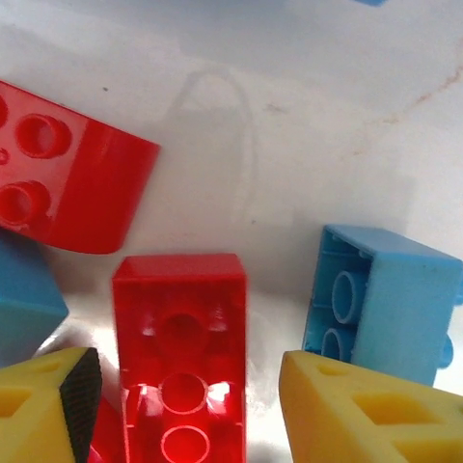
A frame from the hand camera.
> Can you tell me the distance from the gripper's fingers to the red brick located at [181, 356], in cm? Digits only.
0.4
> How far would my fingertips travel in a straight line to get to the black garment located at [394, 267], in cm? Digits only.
Not in this picture
